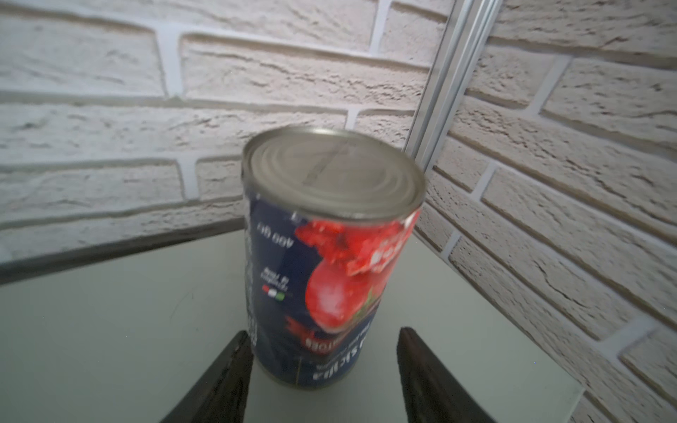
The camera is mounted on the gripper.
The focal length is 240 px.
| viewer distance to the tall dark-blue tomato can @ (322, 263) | 8 centimeters |
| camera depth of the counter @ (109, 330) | 13 centimeters |
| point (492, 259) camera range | 28 centimeters |
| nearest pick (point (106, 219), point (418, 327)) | point (418, 327) |
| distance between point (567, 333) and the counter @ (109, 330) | 36 centimeters |
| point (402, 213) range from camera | 8 centimeters |
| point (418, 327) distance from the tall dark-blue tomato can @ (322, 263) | 13 centimeters |
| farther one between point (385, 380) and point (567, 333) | point (567, 333) |
